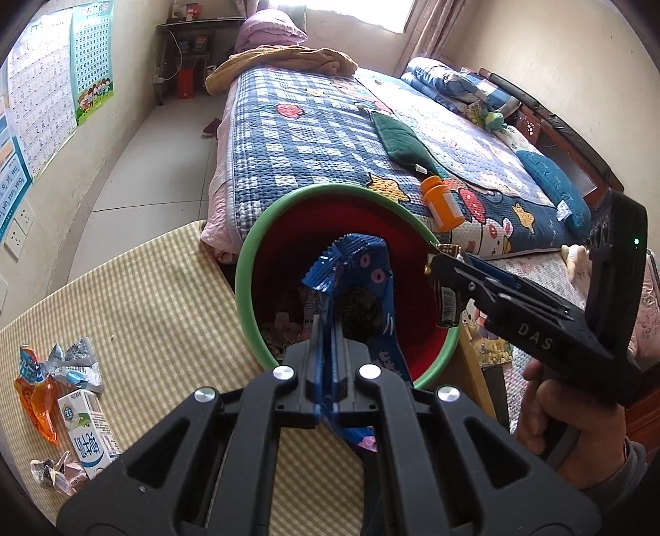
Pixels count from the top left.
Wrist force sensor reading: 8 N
Work out how far pixel (245, 199) is from the camera's viewpoint. (in m) Digits only.
Answer:
0.347
I want to know how far the blue snack wrapper near (362, 280) is from the camera. (in m) Digits only.
Answer:
0.132
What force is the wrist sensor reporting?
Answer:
The wrist sensor is reporting 8 N.
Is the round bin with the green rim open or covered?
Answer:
The bin is open, with no lid over it.
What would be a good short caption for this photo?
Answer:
Gripper dropping wrappers into a bin
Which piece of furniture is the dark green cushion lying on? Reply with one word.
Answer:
Bed
which one is more distant the red bin near (248, 263) or the checked table near (144, 296)
Answer:
checked table
